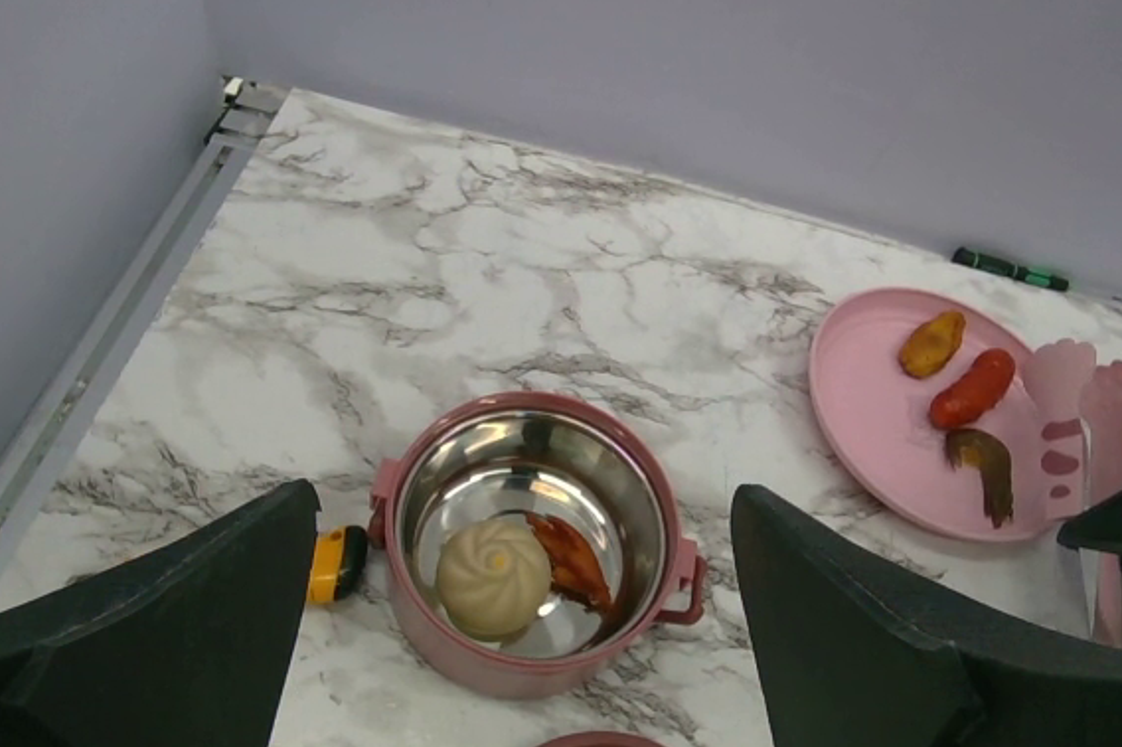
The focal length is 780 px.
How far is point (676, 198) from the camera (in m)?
0.62
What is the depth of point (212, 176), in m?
0.56
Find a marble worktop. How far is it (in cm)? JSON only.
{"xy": [514, 277], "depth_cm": 54.3}
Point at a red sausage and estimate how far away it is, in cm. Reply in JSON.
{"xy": [970, 390], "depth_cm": 52.7}
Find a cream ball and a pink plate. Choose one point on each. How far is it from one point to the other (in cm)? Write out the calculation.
Cream ball: at (494, 580), depth ≈ 38.2 cm
Pink plate: at (868, 398), depth ≈ 53.7 cm
Offset in the image plane ≈ 26.3 cm
Depth offset = 53.7 − 38.2 = 15.5 cm
Total distance = √(offset in the image plane² + depth offset²) = √(26.3² + 15.5²) = 30.5 cm
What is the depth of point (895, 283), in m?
0.61
